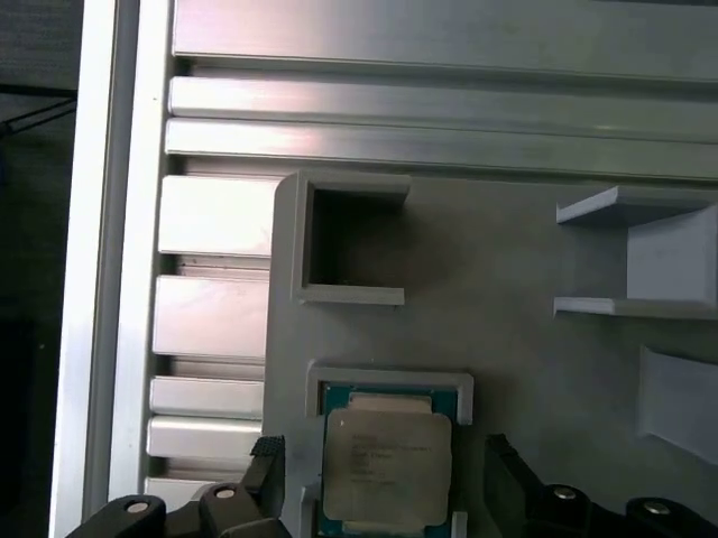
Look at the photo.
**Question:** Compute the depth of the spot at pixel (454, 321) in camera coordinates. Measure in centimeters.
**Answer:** about 16.7 centimeters

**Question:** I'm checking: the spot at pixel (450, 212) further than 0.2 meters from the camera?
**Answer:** no

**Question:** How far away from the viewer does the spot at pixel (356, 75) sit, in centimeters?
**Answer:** about 17.9 centimeters

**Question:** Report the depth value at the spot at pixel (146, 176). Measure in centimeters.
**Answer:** about 17.6 centimeters

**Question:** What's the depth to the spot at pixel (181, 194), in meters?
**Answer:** about 0.176 meters

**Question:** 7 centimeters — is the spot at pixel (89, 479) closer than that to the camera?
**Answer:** no

